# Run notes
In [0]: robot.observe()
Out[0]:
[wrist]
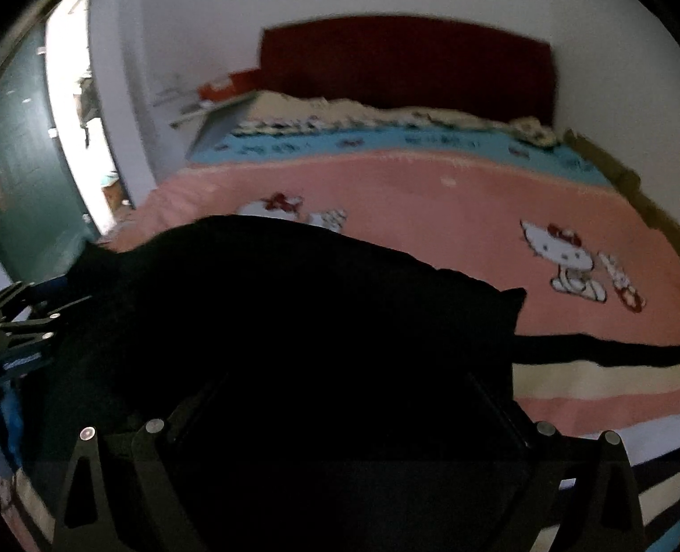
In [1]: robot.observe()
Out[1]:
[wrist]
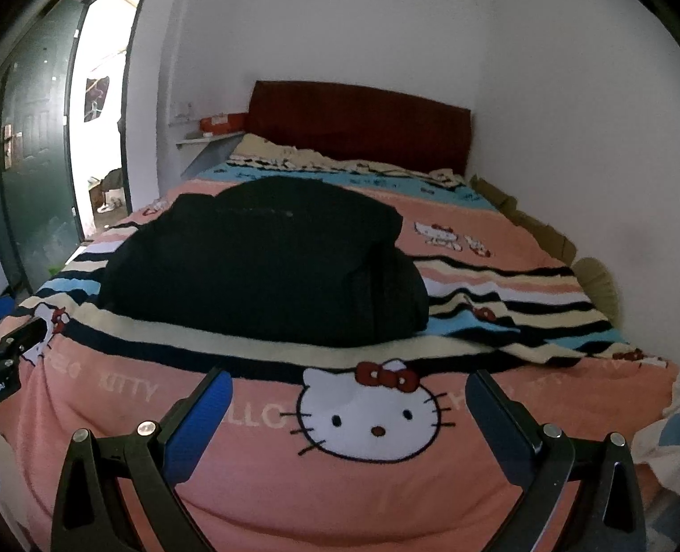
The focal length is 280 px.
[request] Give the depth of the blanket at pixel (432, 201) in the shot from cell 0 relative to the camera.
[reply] 47.4 cm
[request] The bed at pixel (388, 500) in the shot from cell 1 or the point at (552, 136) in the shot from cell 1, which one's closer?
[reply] The bed at pixel (388, 500) in the shot from cell 1
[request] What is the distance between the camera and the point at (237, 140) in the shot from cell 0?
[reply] 94.5 cm
